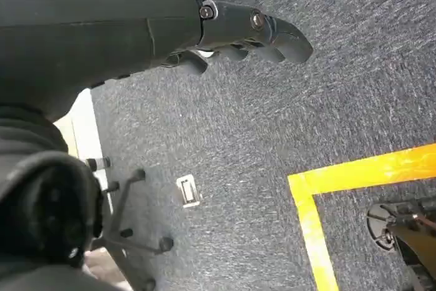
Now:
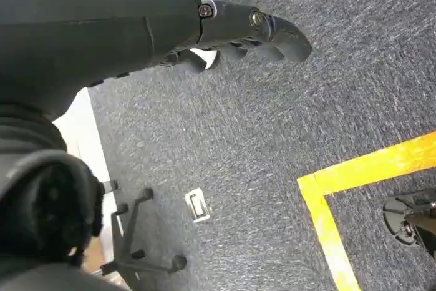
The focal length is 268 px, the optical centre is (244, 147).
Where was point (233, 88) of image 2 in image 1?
[233, 79]
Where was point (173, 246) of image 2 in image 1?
[161, 228]
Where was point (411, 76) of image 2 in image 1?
[409, 89]
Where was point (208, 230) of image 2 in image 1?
[197, 216]
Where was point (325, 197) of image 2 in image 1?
[313, 196]
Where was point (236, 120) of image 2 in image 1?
[233, 112]
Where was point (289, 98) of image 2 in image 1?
[287, 96]
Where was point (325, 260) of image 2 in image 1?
[307, 256]
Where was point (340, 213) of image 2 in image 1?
[326, 213]
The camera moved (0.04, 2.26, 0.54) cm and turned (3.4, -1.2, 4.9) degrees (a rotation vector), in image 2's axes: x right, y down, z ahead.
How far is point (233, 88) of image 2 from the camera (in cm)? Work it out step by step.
Match in image 1: (233, 79)
Lens distortion: small
With the camera's turn undone = (233, 79) rotated by (-3.4, 1.2, -4.9) degrees = (234, 97)
Parallax in y = 97 - 88 = 9 px, too small to triangulate
Depth ~ 69.2 cm
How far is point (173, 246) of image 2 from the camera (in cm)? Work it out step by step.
Match in image 1: (161, 228)
Lens distortion: small
With the camera's turn undone = (161, 228) rotated by (-3.4, 1.2, -4.9) degrees = (173, 252)
Parallax in y = 252 - 246 = 6 px, too small to triangulate
Depth ~ 100.0 cm
